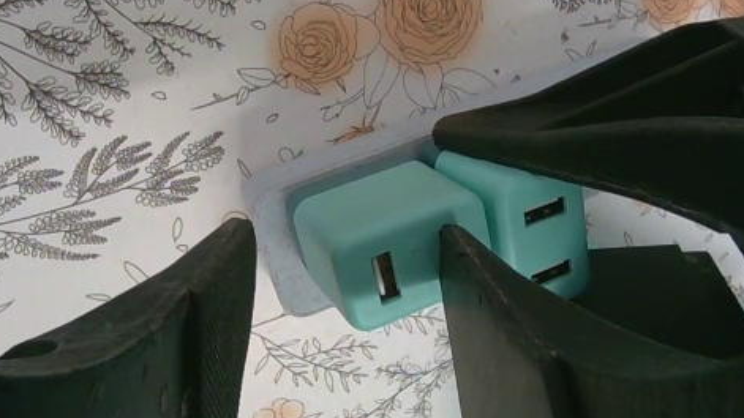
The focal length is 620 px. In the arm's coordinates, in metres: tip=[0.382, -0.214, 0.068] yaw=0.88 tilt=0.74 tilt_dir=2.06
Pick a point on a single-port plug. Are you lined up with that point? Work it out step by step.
Single-port plug: at (362, 227)
Spot straight below the gripper: (345, 235)
Gap right in the picture ≈ 0.002 m
Gap up in the picture ≈ 0.003 m
Picture right, in the arm's axes = (cos(yaw), sin(yaw)) = (cos(0.88), sin(0.88)) = (0.637, 0.771)
Picture up, in the arm's axes = (-sin(yaw), cos(yaw)) = (-0.771, 0.637)
Move = gap right · picture right + gap up · picture up = 0.002 · (0.637, 0.771) + 0.003 · (-0.771, 0.637) = (-0.001, 0.003) m
Goal = tip + move = (0.382, -0.214) + (-0.001, 0.003) = (0.381, -0.211) m
Distance to move = √((-0.001)² + 0.003²) = 0.003 m
Lined up (within 0.02 m)? 0.003 < 0.02, so yes
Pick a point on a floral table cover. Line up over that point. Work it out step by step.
Floral table cover: at (79, 14)
Spot straight below the gripper: (345, 235)
Gap right in the picture ≈ -0.060 m
Gap up in the picture ≈ 0.053 m
Picture right, in the arm's axes = (cos(yaw), sin(yaw)) = (cos(0.88), sin(0.88)) = (0.637, 0.771)
Picture up, in the arm's axes = (-sin(yaw), cos(yaw)) = (-0.771, 0.637)
Move = gap right · picture right + gap up · picture up = -0.060 · (0.637, 0.771) + 0.053 · (-0.771, 0.637) = (-0.079, -0.012) m
Goal = tip + move = (0.382, -0.214) + (-0.079, -0.012) = (0.303, -0.226) m
Distance to move = √((-0.079)² + (-0.012)²) = 0.080 m
Lined up already (within 0.02 m)? 0.080 ≥ 0.02, so no
